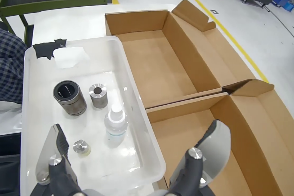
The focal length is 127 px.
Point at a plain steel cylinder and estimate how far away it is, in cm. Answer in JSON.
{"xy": [98, 95], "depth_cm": 27.4}
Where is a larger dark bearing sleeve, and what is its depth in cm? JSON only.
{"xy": [70, 98], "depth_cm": 24.3}
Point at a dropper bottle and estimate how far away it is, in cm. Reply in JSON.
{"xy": [116, 124], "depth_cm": 19.3}
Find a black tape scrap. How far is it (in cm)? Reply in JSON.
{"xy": [47, 49], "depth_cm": 25.8}
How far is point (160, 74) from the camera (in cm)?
37.2
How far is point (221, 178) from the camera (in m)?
0.274
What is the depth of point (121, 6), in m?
0.497
